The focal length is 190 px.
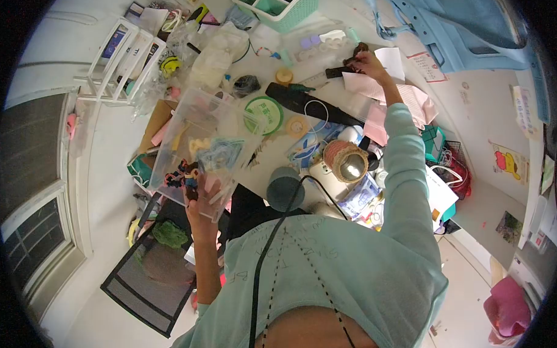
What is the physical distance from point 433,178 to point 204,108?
767 millimetres

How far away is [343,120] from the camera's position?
1.602 ft

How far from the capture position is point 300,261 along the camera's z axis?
0.25 m

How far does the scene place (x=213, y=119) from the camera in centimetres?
49.3

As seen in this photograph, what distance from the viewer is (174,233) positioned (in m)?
0.90

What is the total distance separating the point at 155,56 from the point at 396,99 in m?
0.63

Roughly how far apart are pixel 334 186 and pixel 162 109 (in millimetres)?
514

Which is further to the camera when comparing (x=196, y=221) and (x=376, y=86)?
(x=376, y=86)

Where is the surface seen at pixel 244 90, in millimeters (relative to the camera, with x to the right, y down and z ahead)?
(-87, -214, 441)

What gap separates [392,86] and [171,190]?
20.74 inches

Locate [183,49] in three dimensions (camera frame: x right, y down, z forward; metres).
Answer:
(-0.265, -0.342, 0.381)

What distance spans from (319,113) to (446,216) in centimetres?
63.6

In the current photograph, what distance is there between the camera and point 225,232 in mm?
880

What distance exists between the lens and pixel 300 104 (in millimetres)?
483

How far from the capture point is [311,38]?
39.4cm

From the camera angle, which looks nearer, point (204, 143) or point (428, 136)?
point (204, 143)

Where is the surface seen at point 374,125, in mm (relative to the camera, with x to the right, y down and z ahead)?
(271, -140, 468)

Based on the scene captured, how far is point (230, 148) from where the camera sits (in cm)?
32.1

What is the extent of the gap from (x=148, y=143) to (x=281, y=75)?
37.5 cm

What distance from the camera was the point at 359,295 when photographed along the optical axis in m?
0.17
